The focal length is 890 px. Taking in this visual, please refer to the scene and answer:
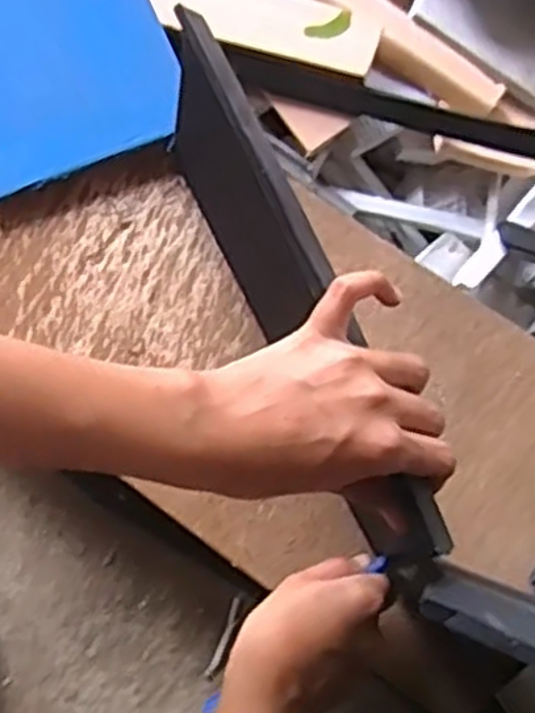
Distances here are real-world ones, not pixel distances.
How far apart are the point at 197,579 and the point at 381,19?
1.311 ft

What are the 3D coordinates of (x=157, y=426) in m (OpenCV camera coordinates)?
(-0.043, 0.026, 0.343)

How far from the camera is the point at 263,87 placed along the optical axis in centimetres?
61.3

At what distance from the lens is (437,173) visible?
2.183 ft

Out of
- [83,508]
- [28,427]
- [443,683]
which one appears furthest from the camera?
[83,508]

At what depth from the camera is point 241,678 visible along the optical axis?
417mm

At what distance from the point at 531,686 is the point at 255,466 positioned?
10.80 inches

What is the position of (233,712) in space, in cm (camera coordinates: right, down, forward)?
(-1.7, 15.3, 39.8)

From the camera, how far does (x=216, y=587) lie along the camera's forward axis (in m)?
0.603

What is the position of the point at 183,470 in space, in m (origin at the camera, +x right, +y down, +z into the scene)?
(-0.034, 0.045, 0.356)

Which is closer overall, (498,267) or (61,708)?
(61,708)

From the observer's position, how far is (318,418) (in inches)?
14.83

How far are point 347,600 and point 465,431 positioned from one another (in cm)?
15.1

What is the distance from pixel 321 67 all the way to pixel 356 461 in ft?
1.071

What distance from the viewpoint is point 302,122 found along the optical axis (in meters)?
0.621

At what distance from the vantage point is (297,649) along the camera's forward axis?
442 millimetres

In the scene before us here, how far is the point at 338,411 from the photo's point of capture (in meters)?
0.378

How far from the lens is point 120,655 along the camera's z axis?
0.588 metres

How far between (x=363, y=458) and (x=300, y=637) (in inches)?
4.67

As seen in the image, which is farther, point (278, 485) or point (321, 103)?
point (321, 103)

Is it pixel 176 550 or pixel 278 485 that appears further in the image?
pixel 176 550

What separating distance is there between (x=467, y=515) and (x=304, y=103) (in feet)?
0.956

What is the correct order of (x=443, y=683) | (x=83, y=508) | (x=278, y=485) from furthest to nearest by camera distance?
(x=83, y=508), (x=443, y=683), (x=278, y=485)
